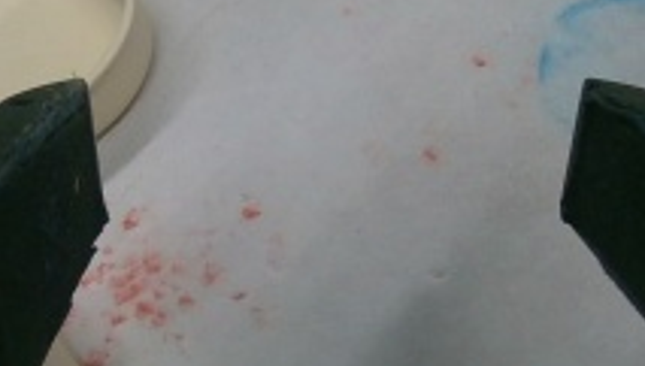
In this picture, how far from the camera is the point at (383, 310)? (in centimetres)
About 14.3 centimetres.
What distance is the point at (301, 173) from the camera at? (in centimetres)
The camera is 16.4 centimetres from the point at (301, 173).
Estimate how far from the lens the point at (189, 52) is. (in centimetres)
Its depth is about 19.3 centimetres.
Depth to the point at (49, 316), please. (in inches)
It's roughly 3.5 inches from the lens.
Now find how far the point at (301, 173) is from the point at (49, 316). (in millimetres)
84 millimetres or so.
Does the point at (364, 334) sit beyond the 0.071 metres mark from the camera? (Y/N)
Y.
